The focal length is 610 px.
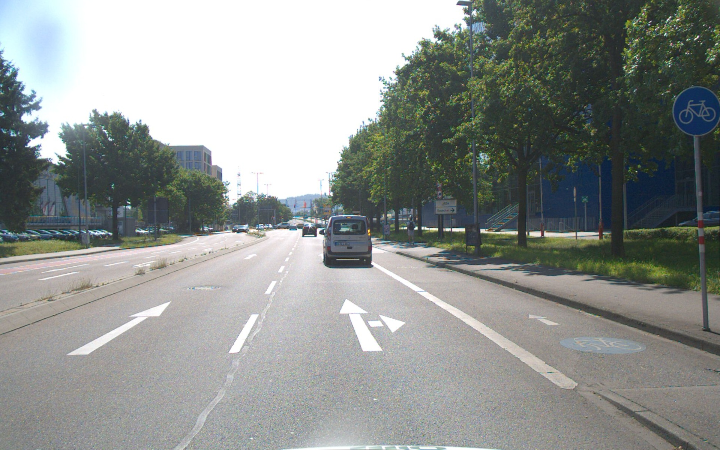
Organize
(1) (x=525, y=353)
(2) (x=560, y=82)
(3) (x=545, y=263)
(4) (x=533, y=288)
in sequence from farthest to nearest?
1. (2) (x=560, y=82)
2. (3) (x=545, y=263)
3. (4) (x=533, y=288)
4. (1) (x=525, y=353)

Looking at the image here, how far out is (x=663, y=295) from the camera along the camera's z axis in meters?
10.7

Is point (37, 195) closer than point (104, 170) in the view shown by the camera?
Yes

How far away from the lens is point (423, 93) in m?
34.0

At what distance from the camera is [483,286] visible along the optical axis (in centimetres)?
1421

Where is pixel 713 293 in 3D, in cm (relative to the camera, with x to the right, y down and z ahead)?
(616, 121, 1074)

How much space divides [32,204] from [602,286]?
40.5 metres

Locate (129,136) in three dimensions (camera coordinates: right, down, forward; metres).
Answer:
(-25.37, -8.68, 65.05)

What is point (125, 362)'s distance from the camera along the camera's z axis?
669 centimetres

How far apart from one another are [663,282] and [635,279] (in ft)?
3.25

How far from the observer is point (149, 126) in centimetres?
6768

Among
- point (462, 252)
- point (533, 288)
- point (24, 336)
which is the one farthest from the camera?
point (462, 252)

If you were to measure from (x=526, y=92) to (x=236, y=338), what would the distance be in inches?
611

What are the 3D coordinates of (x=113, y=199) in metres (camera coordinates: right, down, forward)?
(-28.76, -2.37, 69.10)

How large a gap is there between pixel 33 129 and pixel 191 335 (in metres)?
40.7

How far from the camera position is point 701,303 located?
962 cm

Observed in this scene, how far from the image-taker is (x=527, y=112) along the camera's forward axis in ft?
77.1

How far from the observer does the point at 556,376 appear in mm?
6057

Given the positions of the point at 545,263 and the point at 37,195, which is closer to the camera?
the point at 545,263

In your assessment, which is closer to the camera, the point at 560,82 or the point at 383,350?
the point at 383,350

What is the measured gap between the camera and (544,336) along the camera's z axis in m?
7.98

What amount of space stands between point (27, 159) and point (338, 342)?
41.4 m

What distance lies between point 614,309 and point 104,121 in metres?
66.7
